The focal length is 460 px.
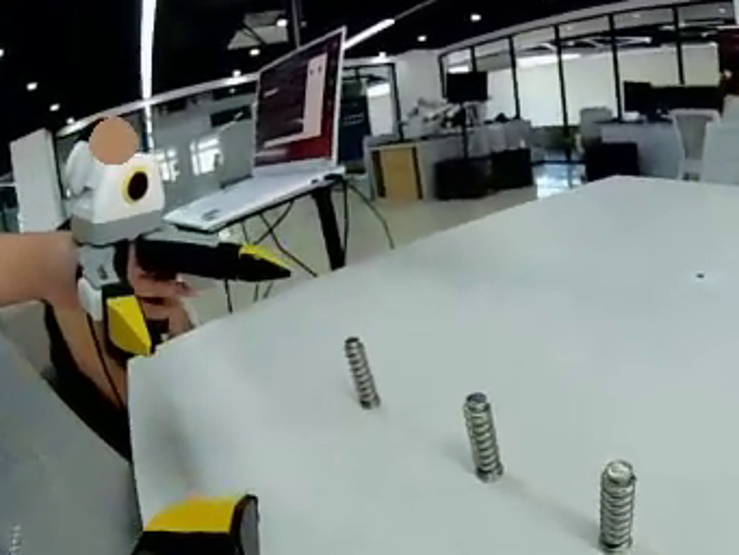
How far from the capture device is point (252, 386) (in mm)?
463

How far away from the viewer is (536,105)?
5542 mm

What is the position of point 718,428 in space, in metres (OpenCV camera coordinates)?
(0.231, 0.102, 0.232)

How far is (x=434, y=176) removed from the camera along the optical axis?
4992mm

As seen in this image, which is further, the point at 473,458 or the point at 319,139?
the point at 319,139

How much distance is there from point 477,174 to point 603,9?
2.960 m

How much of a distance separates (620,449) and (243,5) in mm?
5472

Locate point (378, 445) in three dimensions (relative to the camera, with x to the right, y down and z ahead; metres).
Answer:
(0.002, 0.122, 0.324)

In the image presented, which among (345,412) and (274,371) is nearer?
(345,412)

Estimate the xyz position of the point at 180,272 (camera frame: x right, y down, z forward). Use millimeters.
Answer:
(-160, -7, 364)

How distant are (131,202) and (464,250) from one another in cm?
59.8

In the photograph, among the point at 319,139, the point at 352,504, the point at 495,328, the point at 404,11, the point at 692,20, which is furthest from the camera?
the point at 404,11

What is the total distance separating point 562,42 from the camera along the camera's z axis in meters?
5.160

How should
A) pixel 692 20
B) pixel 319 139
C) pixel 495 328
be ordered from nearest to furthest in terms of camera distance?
pixel 495 328, pixel 319 139, pixel 692 20

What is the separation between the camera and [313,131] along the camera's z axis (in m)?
0.801

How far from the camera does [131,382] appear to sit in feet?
1.786

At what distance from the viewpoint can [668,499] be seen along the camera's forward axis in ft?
0.638

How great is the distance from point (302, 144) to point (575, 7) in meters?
5.917

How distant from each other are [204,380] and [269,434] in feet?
0.569

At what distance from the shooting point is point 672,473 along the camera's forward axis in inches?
8.34

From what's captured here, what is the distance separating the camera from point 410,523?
24.1 cm

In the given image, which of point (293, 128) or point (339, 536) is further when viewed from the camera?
point (293, 128)

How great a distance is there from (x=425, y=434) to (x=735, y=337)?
313 mm
